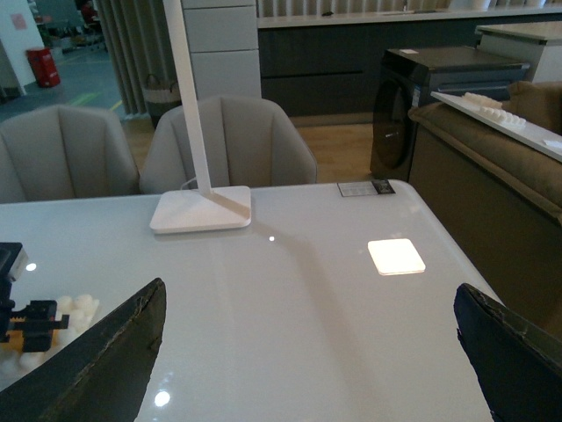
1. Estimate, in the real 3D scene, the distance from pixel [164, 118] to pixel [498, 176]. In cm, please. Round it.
112
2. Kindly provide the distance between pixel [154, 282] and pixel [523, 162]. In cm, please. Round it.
134
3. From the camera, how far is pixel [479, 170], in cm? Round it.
137
